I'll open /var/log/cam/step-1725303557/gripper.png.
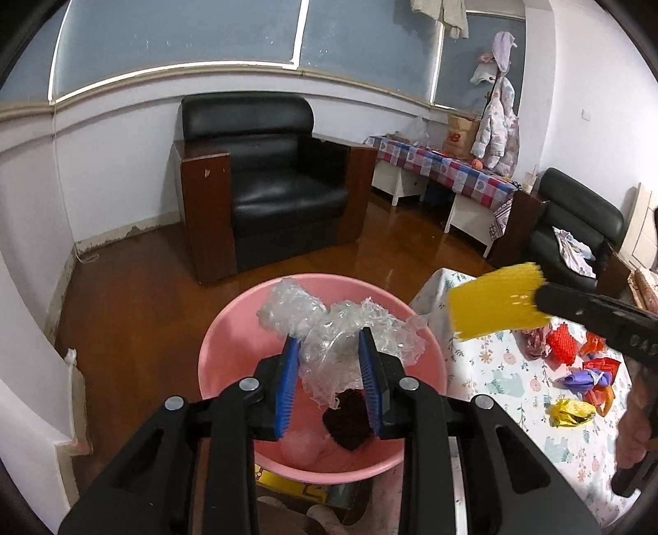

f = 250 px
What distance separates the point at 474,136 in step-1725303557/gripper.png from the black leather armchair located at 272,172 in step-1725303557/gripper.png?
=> 1.51 meters
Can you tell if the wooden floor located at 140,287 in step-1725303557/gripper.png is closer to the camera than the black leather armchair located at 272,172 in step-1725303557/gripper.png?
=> Yes
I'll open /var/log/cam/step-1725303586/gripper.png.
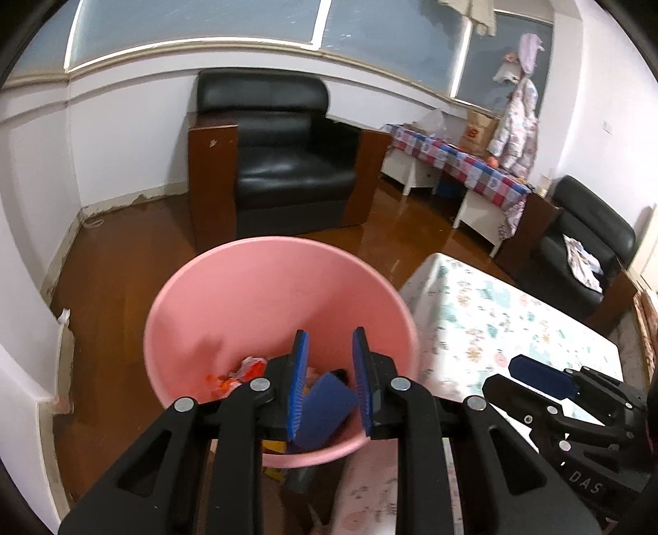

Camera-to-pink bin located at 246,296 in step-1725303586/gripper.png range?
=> 0.29 meters
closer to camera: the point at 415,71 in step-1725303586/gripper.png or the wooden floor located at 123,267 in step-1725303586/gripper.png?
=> The wooden floor located at 123,267 in step-1725303586/gripper.png
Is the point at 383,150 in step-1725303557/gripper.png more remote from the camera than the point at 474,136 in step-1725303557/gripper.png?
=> Yes
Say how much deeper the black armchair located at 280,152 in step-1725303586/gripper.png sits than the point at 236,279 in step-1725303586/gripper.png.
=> 0.87 meters
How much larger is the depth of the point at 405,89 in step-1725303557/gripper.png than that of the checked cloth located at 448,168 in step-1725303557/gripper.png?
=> 0.32 meters
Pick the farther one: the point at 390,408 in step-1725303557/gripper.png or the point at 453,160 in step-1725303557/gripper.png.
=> The point at 453,160 in step-1725303557/gripper.png
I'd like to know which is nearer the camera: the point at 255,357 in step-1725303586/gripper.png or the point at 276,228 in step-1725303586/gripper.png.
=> The point at 255,357 in step-1725303586/gripper.png
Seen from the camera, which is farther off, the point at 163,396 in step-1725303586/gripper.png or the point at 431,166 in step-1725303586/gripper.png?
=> The point at 431,166 in step-1725303586/gripper.png
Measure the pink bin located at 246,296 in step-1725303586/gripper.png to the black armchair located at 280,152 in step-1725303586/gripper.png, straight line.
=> 1.05 meters
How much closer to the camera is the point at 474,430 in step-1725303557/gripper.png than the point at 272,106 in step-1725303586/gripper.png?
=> 1.09 meters
